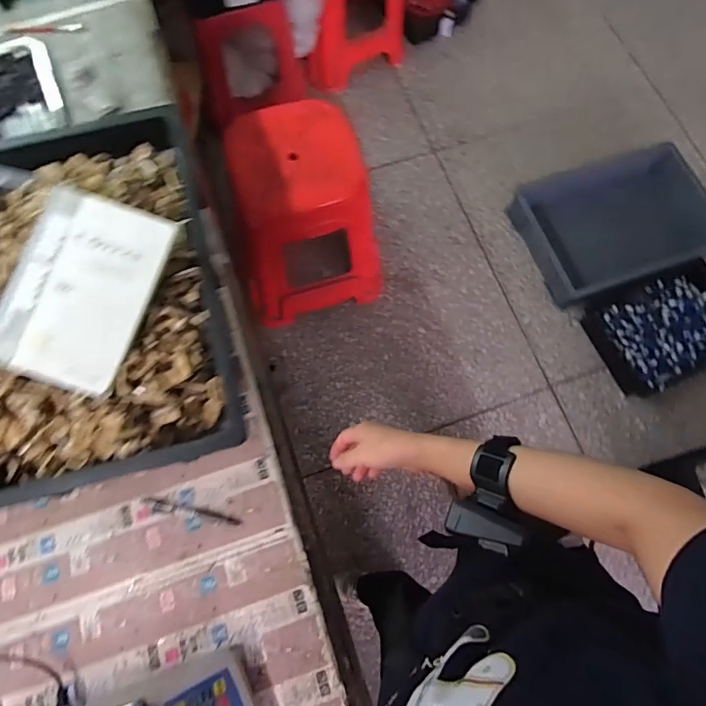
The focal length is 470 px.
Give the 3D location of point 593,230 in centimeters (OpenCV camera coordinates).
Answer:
(88.4, -44.9, 172.5)

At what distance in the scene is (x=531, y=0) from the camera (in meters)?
2.27

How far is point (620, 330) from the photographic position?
5.065ft

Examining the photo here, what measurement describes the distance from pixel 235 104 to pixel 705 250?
5.704 ft

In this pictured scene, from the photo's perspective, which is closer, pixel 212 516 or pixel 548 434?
pixel 212 516

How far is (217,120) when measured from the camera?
5.478 feet

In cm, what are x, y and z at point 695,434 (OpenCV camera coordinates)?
(108.1, 25.8, 148.1)

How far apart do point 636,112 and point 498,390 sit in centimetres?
163.5

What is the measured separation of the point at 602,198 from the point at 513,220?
1.209 ft

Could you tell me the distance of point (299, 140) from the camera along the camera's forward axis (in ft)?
3.69

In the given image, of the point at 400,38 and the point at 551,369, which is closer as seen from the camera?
the point at 551,369

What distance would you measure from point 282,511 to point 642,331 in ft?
4.62

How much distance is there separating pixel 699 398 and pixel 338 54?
70.63 inches

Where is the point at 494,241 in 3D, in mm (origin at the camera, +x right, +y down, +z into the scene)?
(512, -404, 1701)

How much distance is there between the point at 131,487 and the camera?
0.66m

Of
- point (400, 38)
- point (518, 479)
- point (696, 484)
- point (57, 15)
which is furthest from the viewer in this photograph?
point (400, 38)

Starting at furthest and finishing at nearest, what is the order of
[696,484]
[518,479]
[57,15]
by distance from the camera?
1. [696,484]
2. [57,15]
3. [518,479]

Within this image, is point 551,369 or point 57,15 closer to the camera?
point 57,15

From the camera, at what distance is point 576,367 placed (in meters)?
1.55

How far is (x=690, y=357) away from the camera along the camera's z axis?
151.4 cm

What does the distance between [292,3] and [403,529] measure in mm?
1754

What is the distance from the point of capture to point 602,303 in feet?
5.09

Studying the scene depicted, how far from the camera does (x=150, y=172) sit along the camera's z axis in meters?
0.61
